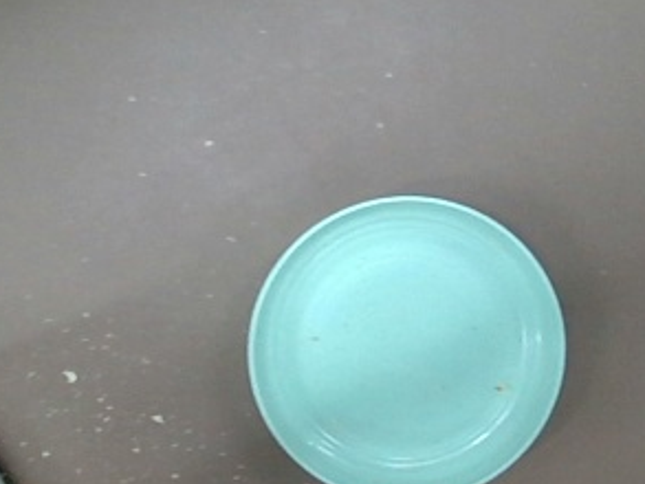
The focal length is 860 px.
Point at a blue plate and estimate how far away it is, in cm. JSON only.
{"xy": [406, 339], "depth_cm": 55.5}
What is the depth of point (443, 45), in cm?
52.9
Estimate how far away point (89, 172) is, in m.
0.552
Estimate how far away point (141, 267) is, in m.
0.560
